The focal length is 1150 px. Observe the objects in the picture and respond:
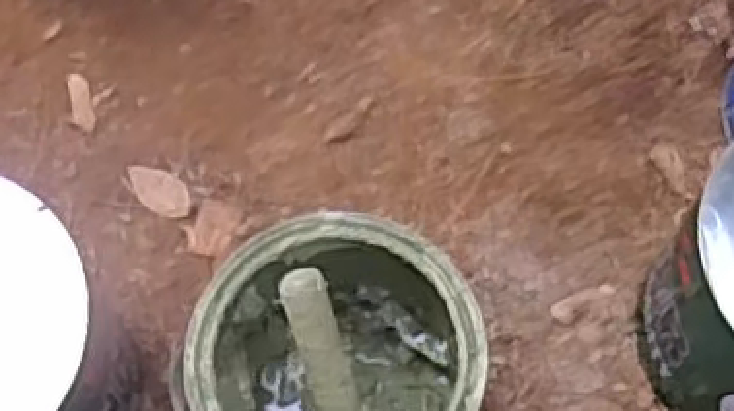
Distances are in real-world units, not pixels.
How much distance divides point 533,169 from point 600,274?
0.101 metres

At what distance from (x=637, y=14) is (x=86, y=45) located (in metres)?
0.473

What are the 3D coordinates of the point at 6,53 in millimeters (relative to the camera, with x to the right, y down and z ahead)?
(-300, -128, 972)

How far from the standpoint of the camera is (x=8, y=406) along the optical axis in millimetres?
648

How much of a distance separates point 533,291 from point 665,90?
21.8 cm

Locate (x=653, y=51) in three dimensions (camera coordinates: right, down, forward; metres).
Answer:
(0.248, -0.134, 0.980)

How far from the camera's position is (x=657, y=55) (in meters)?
0.978

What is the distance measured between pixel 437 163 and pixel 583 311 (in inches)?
6.53

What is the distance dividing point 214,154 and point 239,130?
0.029 metres

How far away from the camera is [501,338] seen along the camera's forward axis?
34.52 inches

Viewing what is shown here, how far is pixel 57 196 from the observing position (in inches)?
36.00

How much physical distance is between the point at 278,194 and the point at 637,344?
302mm

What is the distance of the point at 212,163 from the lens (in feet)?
3.065

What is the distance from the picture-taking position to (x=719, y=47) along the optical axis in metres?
0.974

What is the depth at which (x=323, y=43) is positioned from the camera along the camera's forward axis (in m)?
0.970

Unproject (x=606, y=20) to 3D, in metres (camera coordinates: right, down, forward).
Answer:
(0.209, -0.162, 0.988)

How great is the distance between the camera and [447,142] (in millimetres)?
933

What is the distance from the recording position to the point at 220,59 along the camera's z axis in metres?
0.968
